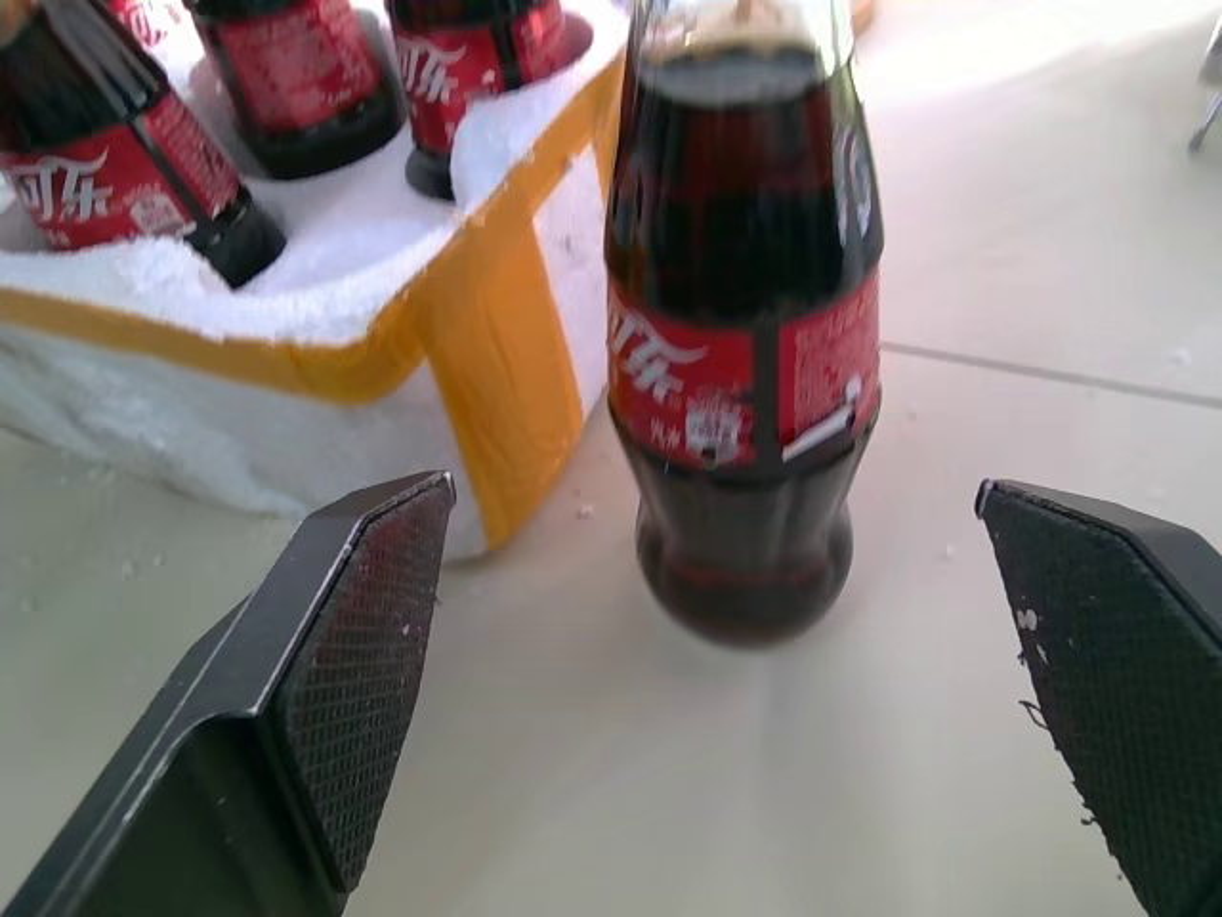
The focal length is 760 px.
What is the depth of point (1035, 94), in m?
0.366
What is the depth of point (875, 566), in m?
0.215
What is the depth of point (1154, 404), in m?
0.240
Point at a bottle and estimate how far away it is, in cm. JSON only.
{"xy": [739, 325], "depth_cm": 12.7}
